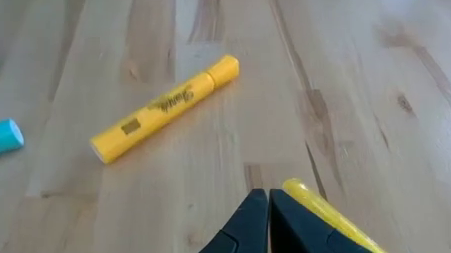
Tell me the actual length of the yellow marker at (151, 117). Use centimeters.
Roughly 11.9 cm.
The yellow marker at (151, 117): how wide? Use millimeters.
Something like 18 mm.
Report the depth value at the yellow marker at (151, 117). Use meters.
Approximately 0.211 m.
